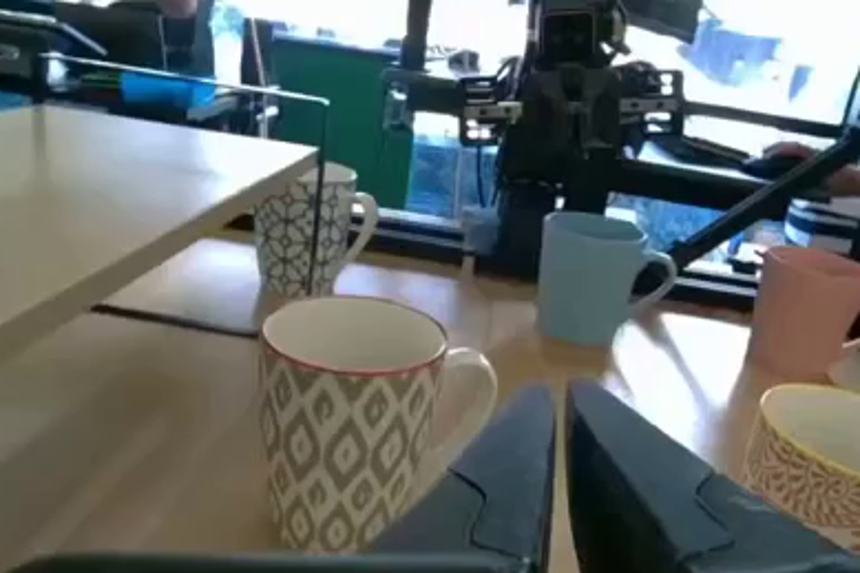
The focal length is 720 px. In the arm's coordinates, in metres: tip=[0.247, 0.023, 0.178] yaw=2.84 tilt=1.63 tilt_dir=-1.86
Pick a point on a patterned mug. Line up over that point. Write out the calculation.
Patterned mug: pixel (841, 439)
Going straight down, the gripper lands: below the image
Offset right in the image ≈ 0.165 m
Offset up in the image ≈ 0.192 m
Image right, in the arm's axes = (cos(yaw), sin(yaw)) = (cos(2.84), sin(2.84)) = (-0.955, 0.297)
Image up, in the arm's axes = (-sin(yaw), cos(yaw)) = (-0.297, -0.955)
Move = offset right · image right + offset up · image up = 0.165 · (-0.955, 0.297) + 0.192 · (-0.297, -0.955) = (-0.215, -0.134) m
Goal = tip + move = (0.247, 0.023) + (-0.215, -0.134) = (0.032, -0.111) m
Length of the move = √((-0.215)² + (-0.134)²) = 0.253 m
Lined up to begin with (within 0.02 m)? 0.253 ≥ 0.02, so no
